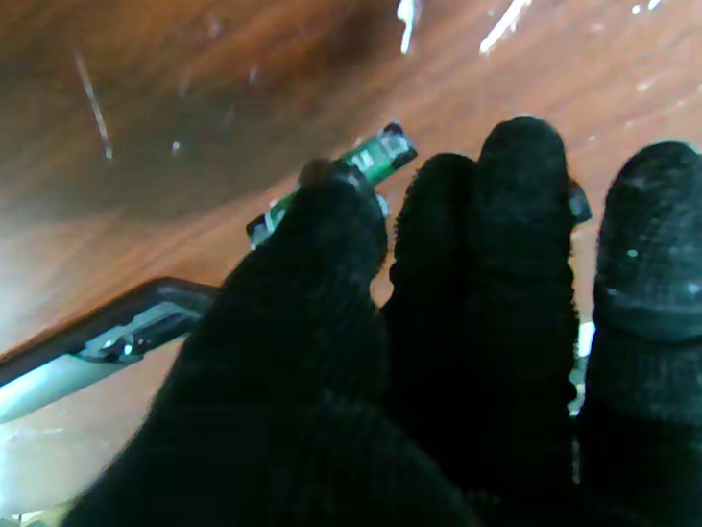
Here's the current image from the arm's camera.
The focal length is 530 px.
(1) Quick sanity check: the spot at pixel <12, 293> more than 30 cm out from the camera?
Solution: no
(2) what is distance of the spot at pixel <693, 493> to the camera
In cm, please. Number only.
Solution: 9.3
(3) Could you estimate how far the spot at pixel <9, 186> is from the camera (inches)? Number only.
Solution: 4.9
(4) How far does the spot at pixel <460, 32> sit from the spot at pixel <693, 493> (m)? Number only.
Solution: 0.103
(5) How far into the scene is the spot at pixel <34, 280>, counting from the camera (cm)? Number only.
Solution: 16.1
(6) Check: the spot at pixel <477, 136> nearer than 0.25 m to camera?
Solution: yes
